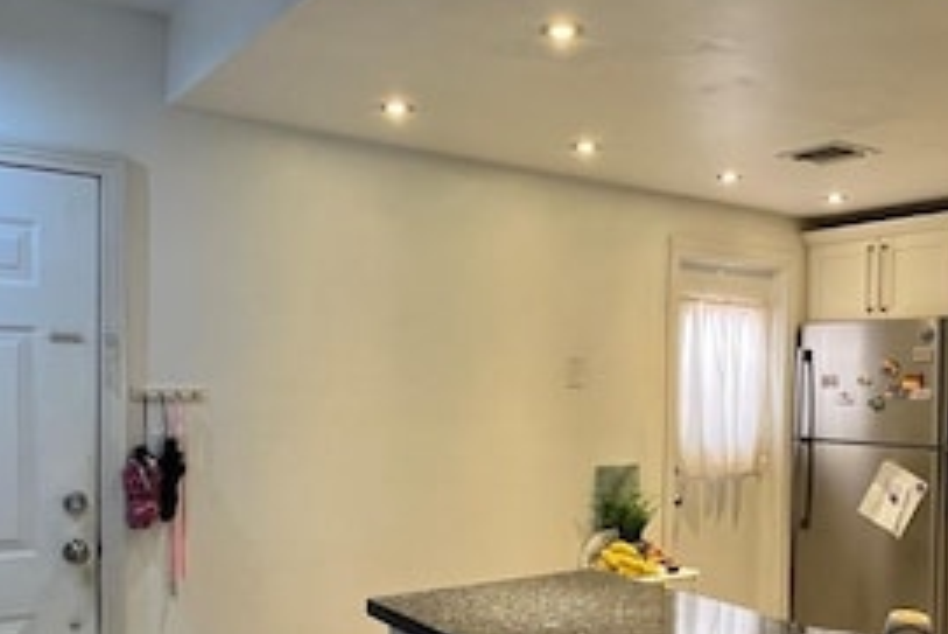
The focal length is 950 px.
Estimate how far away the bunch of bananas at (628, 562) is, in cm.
350.2
